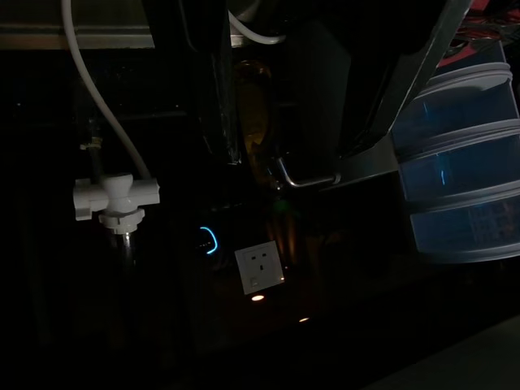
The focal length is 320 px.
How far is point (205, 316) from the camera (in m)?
0.550
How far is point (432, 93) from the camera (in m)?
0.544
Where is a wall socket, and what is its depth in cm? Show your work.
Position in the image: (258, 260)
Edges: (254, 246), (264, 288)
Apparent size = sqrt((264 - 254)^2 + (288 - 246)^2) = 43 px
Real size ≈ 7.9 cm
Depth = focal length * real size / apparent size = 320 * 7.9 / 43 = 58.8 cm
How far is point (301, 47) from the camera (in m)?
0.466
